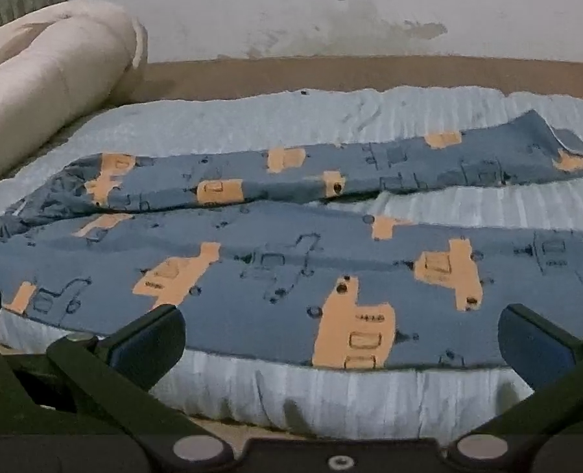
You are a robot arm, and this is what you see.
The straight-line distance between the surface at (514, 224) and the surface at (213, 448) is 34.9 centimetres.
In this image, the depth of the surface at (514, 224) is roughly 35.2 centimetres.
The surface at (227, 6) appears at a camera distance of 157.9 centimetres.
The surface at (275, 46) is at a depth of 160.5 centimetres.
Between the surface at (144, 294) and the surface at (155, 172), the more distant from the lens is the surface at (155, 172).
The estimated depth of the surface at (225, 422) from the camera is 26.2 centimetres.
